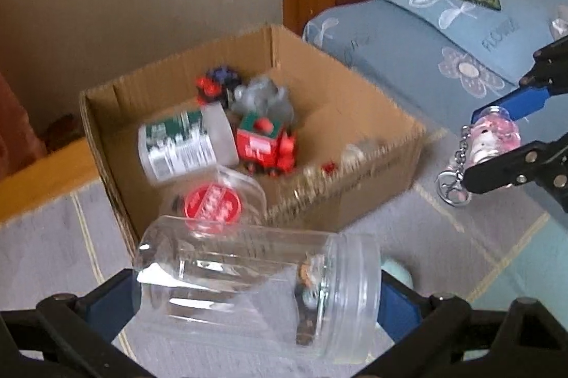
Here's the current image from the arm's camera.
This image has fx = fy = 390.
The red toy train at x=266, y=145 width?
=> 0.050 meters.
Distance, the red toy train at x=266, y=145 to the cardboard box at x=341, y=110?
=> 0.122 meters.
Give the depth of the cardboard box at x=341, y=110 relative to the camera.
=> 0.398 meters.
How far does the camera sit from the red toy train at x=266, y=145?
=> 0.320 meters.
